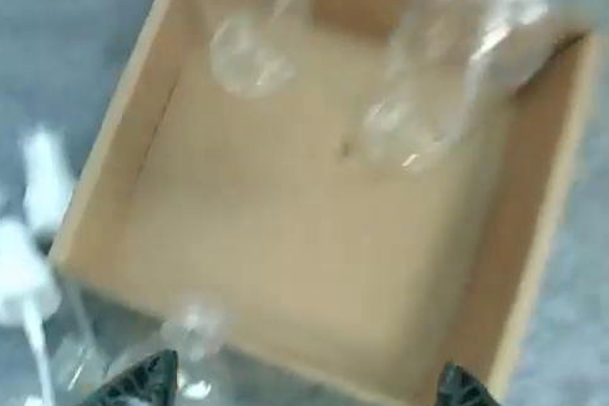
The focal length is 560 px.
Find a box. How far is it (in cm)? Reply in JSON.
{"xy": [361, 279], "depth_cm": 22.3}
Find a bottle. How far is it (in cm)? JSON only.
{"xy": [477, 30], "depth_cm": 14.8}
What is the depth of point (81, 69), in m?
0.24
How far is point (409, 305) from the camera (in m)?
0.22
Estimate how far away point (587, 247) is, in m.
0.23
